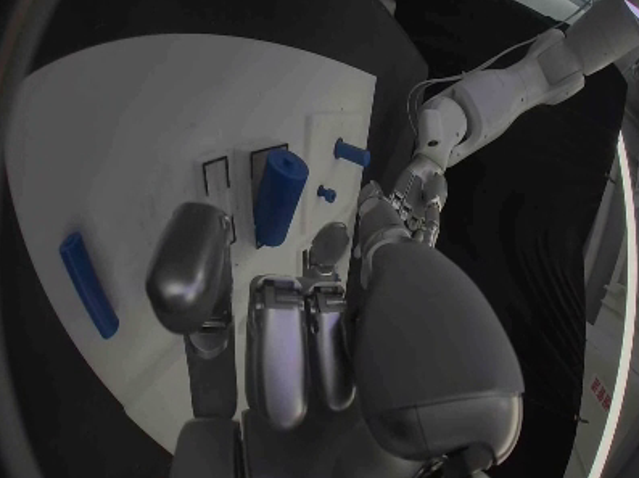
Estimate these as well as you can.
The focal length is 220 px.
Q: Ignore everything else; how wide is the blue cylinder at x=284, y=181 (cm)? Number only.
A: 3.2
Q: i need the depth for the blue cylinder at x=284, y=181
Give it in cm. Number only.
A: 14.9
